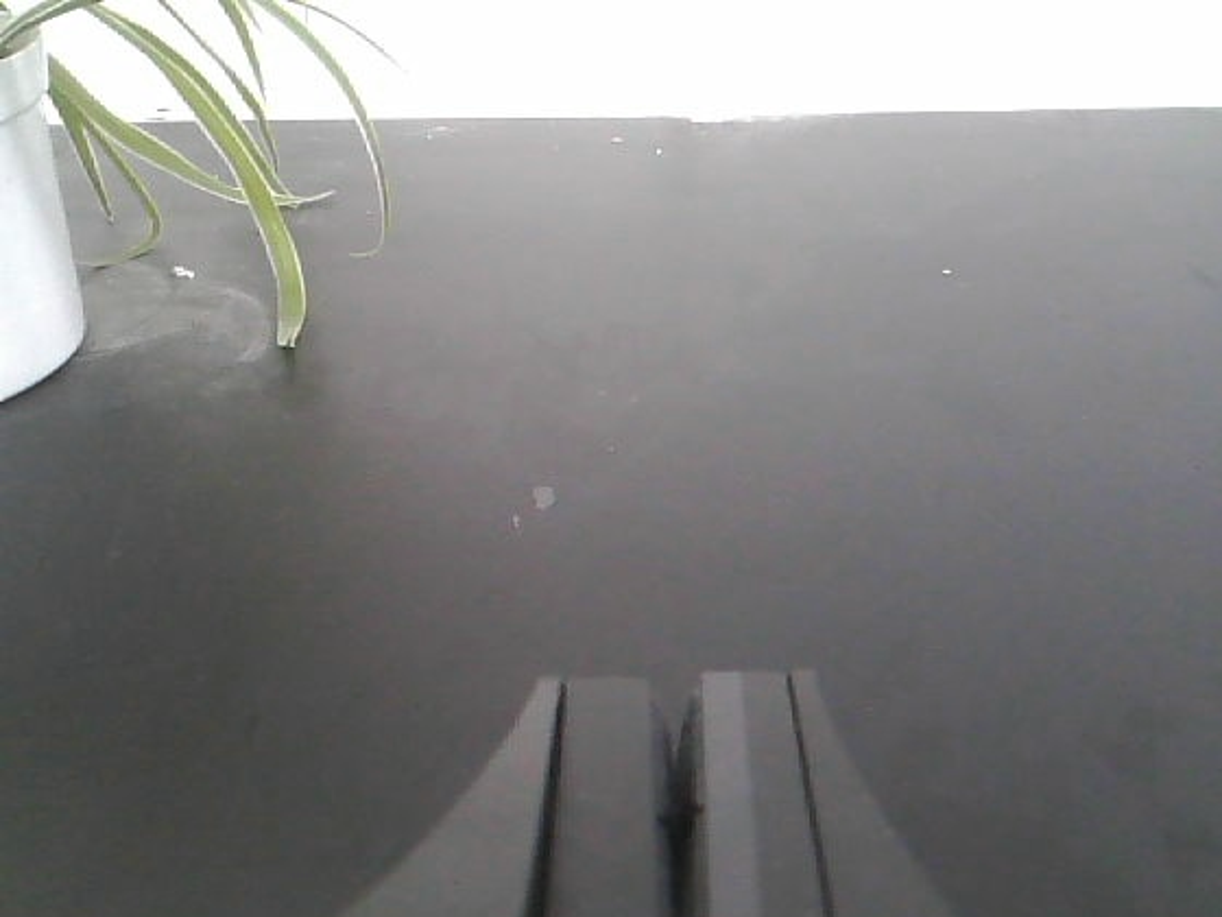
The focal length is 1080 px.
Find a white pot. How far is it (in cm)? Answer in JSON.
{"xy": [40, 304], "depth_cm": 45.8}
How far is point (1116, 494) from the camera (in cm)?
39.4
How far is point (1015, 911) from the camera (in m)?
0.26
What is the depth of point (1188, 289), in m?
0.54
